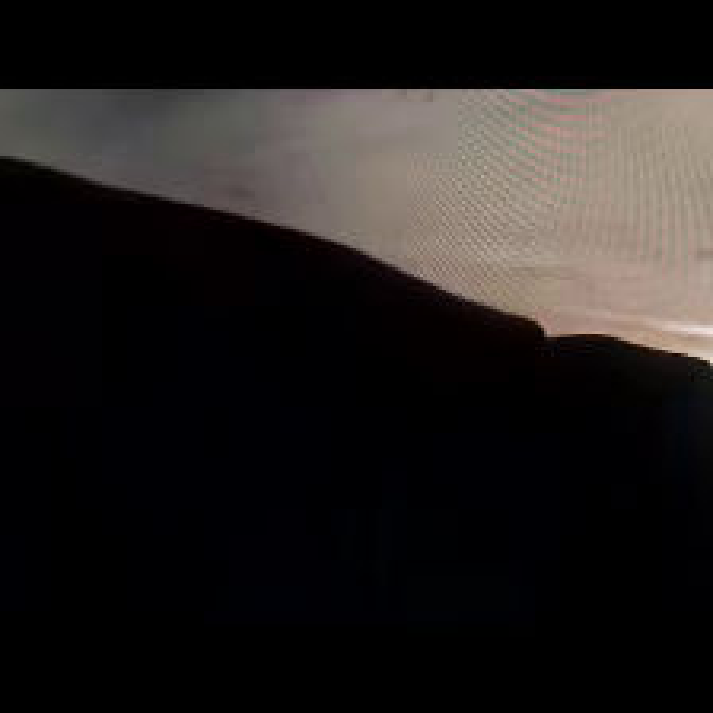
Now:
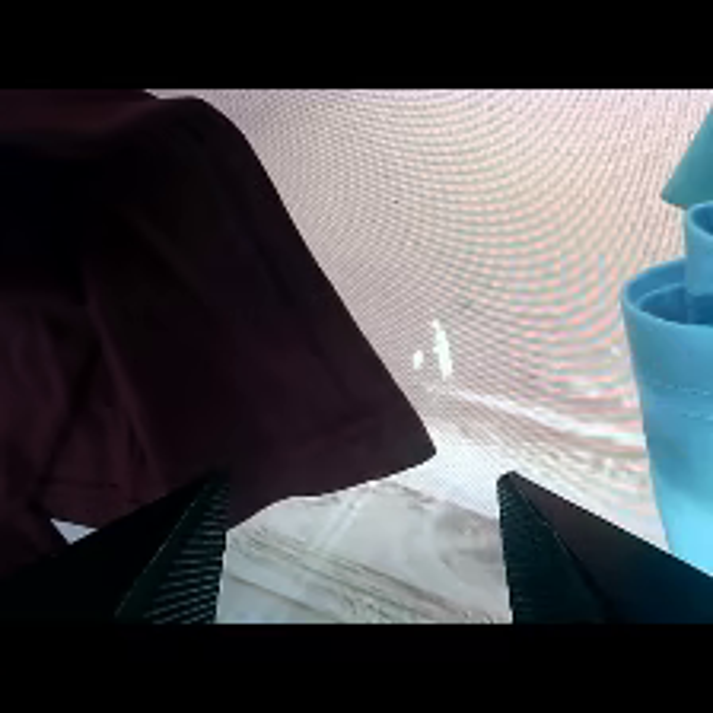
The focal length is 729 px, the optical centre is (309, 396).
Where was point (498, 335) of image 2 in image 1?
out of view
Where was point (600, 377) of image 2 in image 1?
out of view
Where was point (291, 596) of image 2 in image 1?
out of view
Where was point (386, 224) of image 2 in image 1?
out of view
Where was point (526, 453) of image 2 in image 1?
out of view
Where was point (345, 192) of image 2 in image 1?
out of view
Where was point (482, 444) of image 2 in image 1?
out of view
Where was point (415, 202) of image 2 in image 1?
out of view
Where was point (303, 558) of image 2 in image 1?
out of view
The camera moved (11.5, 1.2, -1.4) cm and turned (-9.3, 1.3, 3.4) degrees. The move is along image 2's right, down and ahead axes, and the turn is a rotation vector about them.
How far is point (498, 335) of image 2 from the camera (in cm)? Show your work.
In image 1: out of view, so can't triangulate
Estimated depth ≈ 20.8 cm
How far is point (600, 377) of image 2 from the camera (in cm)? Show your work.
In image 1: out of view, so can't triangulate
Estimated depth ≈ 20.3 cm
